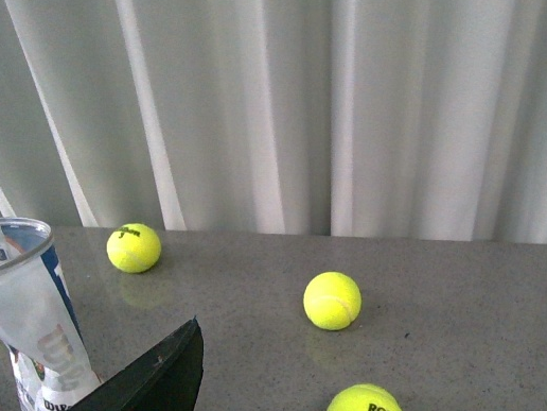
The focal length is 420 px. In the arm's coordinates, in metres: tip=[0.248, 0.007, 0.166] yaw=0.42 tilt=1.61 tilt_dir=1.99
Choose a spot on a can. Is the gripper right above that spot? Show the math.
Can: at (40, 331)
Spot straight below the gripper: below the picture
Gap right in the picture ≈ -0.191 m
Gap up in the picture ≈ 0.119 m
Picture right, in the arm's axes = (cos(yaw), sin(yaw)) = (cos(0.42), sin(0.42)) = (0.913, 0.408)
Picture up, in the arm's axes = (-sin(yaw), cos(yaw)) = (-0.408, 0.913)
Move = gap right * picture right + gap up * picture up = -0.191 * (0.913, 0.408) + 0.119 * (-0.408, 0.913) = (-0.223, 0.031) m
Target = tip + move = (0.248, 0.007) + (-0.223, 0.031) = (0.025, 0.038) m
Length of the move = sqrt((-0.223)^2 + 0.031^2) = 0.225 m
Lined up (within 0.02 m)? 0.225 >= 0.02, so no
